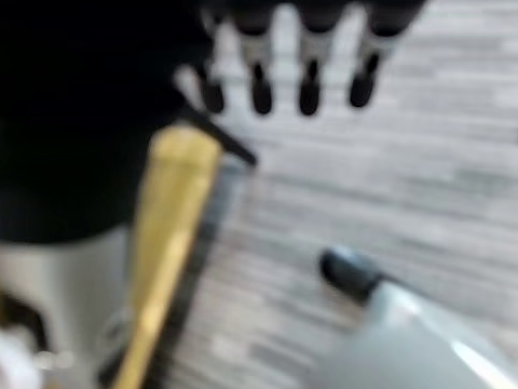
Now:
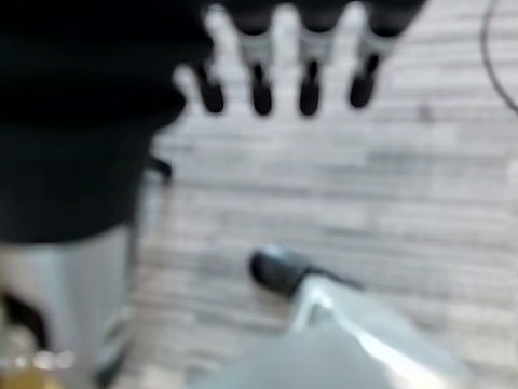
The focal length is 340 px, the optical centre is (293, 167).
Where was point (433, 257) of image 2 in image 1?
[514, 286]
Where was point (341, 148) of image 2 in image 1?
[427, 160]
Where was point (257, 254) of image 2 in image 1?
[327, 252]
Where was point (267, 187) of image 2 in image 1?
[346, 188]
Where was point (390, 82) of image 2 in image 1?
[489, 98]
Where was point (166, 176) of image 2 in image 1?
[251, 167]
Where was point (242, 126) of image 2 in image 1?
[328, 129]
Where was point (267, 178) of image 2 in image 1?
[346, 180]
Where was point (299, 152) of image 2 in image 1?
[382, 159]
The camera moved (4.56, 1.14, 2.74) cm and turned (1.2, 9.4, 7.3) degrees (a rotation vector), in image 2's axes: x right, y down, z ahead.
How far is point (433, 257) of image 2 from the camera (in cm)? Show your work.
Same point in image 1: (514, 286)
Lens distortion: small
Corrected for the turn = (514, 286) rotated by (-1.2, -9.4, -7.3) degrees = (455, 260)
Disparity in x = 455 - 433 = 22 px
Pixels from centre = 455 - 293 = 162 px
Depth = (focal length · move right - pixels from centre · move ahead) / disparity = (340 · 4.56 - 162 · 2.74) / 22 = (1550.4 - 443.88) / 22 = 1106.52 / 22 = 50.3 cm
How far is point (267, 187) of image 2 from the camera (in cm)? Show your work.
Same point in image 1: (346, 188)
Lens distortion: small
Corrected for the turn = (346, 188) rotated by (-1.2, -9.4, -7.3) degrees = (293, 192)
Disparity in x = 293 - 267 = 26 px
Pixels from centre = 293 - 293 = 0 px
Depth = (focal length · move right - pixels from centre · move ahead) / disparity = (340 · 4.56 - 0 · 2.74) / 26 = (1550.4 - 0) / 26 = 1550.4 / 26 = 59.6 cm
